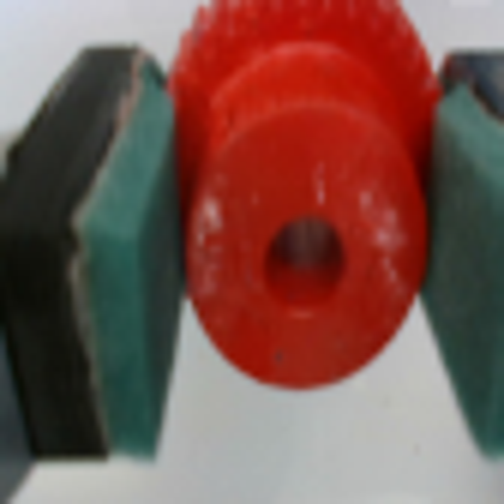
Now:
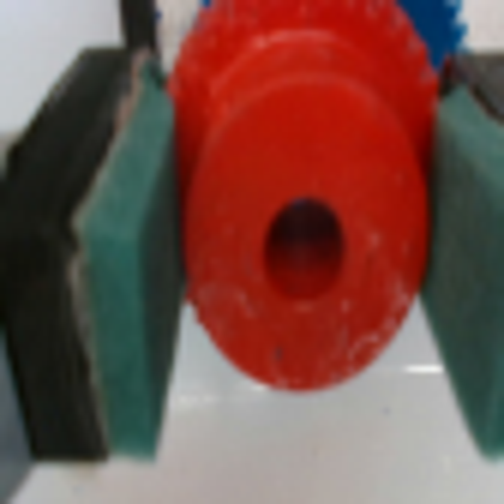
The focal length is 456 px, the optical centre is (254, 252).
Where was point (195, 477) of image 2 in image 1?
out of view
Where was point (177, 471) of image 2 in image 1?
out of view
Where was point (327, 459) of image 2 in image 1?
[370, 483]
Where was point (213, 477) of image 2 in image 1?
out of view
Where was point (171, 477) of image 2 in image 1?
out of view
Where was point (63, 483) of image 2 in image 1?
out of view
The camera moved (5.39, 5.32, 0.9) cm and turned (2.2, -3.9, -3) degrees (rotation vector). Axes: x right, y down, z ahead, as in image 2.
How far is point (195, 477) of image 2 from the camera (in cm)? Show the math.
Same point in image 1: out of view, so can't triangulate
Depth by eye ≈ 32.1 cm
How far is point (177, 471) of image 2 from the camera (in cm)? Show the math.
Same point in image 1: out of view, so can't triangulate
Depth by eye ≈ 32.0 cm
